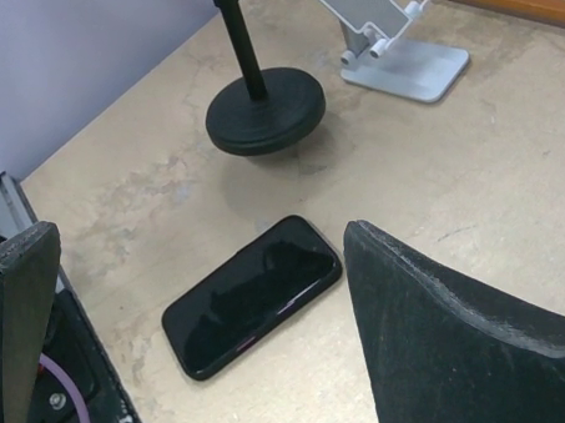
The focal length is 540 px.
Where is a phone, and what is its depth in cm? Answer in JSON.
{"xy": [283, 270], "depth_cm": 43.8}
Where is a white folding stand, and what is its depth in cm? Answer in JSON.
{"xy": [408, 68], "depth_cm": 51.6}
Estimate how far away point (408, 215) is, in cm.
42.9
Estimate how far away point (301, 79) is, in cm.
48.3
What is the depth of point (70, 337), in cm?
50.6
